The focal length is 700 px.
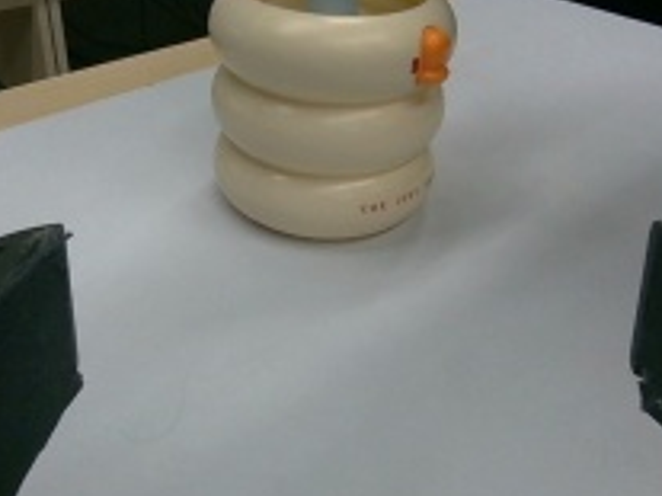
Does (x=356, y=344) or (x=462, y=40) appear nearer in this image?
(x=356, y=344)

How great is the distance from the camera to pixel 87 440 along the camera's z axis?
21.8cm

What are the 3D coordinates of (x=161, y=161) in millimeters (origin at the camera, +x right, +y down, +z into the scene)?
(-90, -46, 361)

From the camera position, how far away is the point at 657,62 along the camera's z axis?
20.68 inches

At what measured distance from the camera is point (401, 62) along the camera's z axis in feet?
0.85

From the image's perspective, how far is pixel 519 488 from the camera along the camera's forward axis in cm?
21.7

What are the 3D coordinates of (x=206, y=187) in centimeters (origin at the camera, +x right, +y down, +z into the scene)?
(-6.2, -3.1, 34.2)

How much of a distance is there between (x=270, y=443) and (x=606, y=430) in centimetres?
11.2

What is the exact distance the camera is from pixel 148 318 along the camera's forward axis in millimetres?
264

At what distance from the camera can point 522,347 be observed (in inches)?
10.50

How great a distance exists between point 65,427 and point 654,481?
0.608 feet

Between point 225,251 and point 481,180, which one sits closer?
point 225,251

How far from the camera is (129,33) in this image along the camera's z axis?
1.85 meters

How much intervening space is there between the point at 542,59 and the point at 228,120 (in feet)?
1.03

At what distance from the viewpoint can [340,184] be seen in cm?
28.9

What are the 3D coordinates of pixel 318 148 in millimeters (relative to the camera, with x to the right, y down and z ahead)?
(-5, -40, 277)

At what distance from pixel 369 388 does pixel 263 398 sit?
0.04 m

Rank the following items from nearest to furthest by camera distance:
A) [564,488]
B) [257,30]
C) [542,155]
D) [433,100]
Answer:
[564,488]
[257,30]
[433,100]
[542,155]

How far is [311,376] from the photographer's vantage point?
0.813ft

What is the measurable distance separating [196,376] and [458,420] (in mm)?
91

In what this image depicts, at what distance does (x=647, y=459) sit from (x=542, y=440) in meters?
0.03

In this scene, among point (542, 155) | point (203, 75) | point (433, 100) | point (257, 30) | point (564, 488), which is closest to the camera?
point (564, 488)

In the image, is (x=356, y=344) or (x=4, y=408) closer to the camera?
(x=4, y=408)
